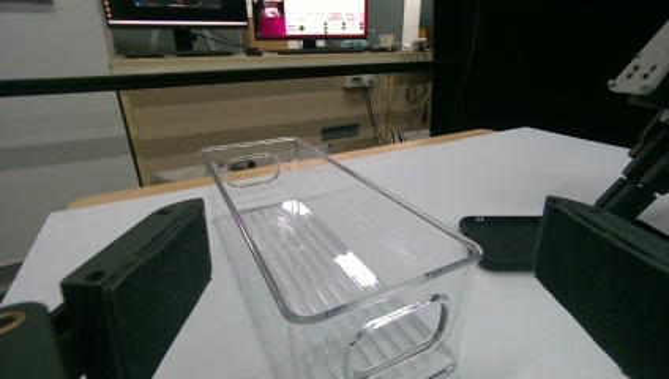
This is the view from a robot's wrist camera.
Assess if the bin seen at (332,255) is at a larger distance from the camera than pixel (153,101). No
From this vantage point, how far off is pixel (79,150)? Maybe 121.5 cm.
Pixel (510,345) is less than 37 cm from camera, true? Yes
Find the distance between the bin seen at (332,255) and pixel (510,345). Looks like 14.1 cm.
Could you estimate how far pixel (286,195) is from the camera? Pixel (286,195) sits about 37.9 cm away.
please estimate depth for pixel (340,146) The camera is 177.6 cm from pixel (340,146).
